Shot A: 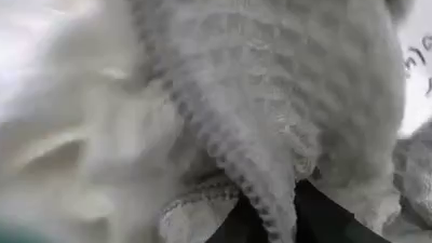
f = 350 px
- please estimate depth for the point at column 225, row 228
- From the lens, the point at column 225, row 228 is about 6.9 centimetres away.
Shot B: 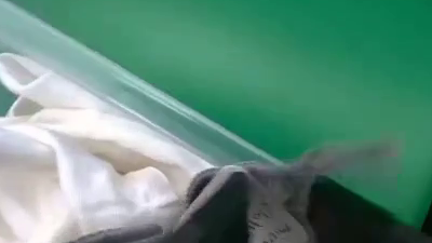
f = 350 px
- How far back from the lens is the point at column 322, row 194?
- The point at column 322, row 194 appears at a camera distance of 8.8 centimetres.
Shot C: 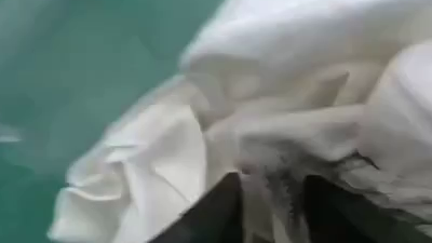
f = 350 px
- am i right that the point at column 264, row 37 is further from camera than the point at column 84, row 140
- no
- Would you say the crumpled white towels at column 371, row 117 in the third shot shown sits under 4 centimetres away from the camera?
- no
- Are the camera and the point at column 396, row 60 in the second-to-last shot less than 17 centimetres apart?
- no
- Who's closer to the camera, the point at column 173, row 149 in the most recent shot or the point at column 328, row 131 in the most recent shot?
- Of the point at column 328, row 131 in the most recent shot and the point at column 173, row 149 in the most recent shot, the one nearer the lens is the point at column 328, row 131 in the most recent shot.
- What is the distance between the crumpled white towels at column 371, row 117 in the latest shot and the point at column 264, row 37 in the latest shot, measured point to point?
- Taking depth into account, the crumpled white towels at column 371, row 117 in the latest shot and the point at column 264, row 37 in the latest shot are 3.6 centimetres apart.
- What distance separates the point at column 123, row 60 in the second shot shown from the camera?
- Seen from the camera, the point at column 123, row 60 in the second shot shown lies at a depth of 26.7 centimetres.
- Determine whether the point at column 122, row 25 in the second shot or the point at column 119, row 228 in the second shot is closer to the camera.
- Measured from the camera, the closer of the point at column 122, row 25 in the second shot and the point at column 119, row 228 in the second shot is the point at column 119, row 228 in the second shot.
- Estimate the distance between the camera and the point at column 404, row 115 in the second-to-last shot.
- The point at column 404, row 115 in the second-to-last shot is at a depth of 24.6 centimetres.
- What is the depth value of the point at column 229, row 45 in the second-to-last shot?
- The point at column 229, row 45 in the second-to-last shot has a depth from the camera of 25.9 centimetres.
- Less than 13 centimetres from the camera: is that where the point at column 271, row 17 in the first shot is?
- yes
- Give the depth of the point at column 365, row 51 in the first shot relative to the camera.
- The estimated depth of the point at column 365, row 51 in the first shot from the camera is 10.0 centimetres.
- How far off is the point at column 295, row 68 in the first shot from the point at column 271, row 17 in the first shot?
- distance from the point at column 271, row 17 in the first shot to the point at column 295, row 68 in the first shot is roughly 1.6 centimetres
